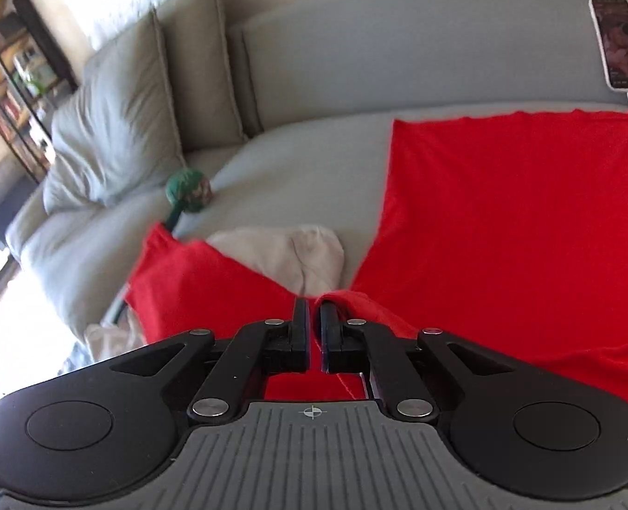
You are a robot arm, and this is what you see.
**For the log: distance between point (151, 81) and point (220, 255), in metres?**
About 0.608 metres apart.

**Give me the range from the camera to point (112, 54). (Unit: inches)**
About 27.8 inches from the camera.

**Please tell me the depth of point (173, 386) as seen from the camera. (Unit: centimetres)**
That's 6.8 centimetres.

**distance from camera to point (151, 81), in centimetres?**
Close to 67.2 centimetres.

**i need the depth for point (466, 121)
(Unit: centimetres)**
It's about 44.7 centimetres away.

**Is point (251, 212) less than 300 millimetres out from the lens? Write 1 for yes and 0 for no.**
0

